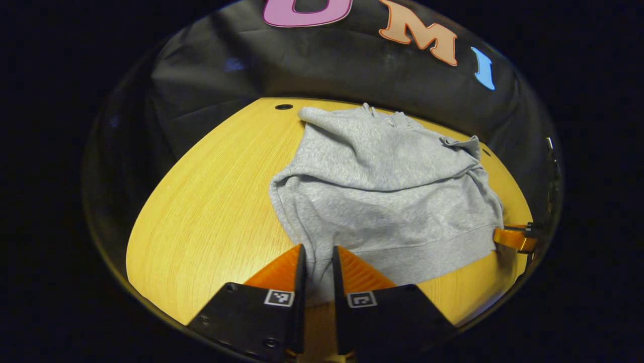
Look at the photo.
Question: Estimate the distance from the camera to the garment at (x=387, y=196). Use centimetres. Number only.
Answer: 18.9

Question: I need to know which is nearer the camera, the wooden table at (x=211, y=217) or the spot at (x=337, y=304).
Answer: spot at (x=337, y=304)

Question: Camera distance of the spot at (x=353, y=91), in centimetres? Number only.
Answer: 45.4

Question: Which is the closer of the two, the spot at (x=355, y=163) or the spot at (x=411, y=282)?
Answer: spot at (x=411, y=282)

Question: Work out how far the spot at (x=228, y=164) is from the camera's viewpoint. Use centimetres. Number only.
Answer: 22.4

Question: From where this photo was taken, how far away is the spot at (x=387, y=255), in centimetres? Number only.
Answer: 13.5

